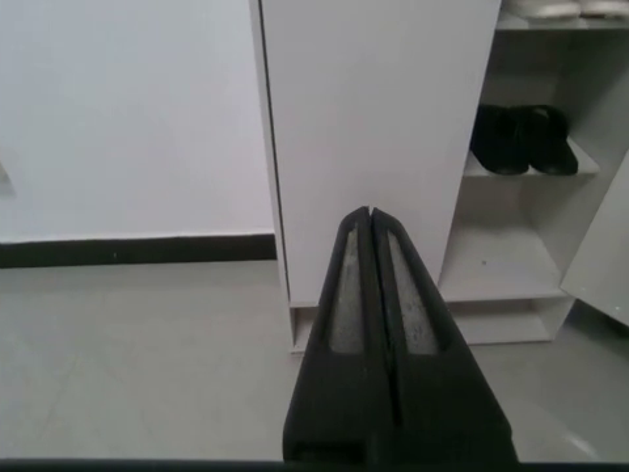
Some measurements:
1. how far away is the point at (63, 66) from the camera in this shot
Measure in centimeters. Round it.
69 centimeters
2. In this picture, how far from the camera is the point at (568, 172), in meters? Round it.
0.58 meters
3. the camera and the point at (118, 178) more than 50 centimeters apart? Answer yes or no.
yes
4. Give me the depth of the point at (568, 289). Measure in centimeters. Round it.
67 centimeters
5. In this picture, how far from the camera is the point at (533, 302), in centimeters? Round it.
80 centimeters
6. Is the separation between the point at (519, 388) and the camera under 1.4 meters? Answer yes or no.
yes
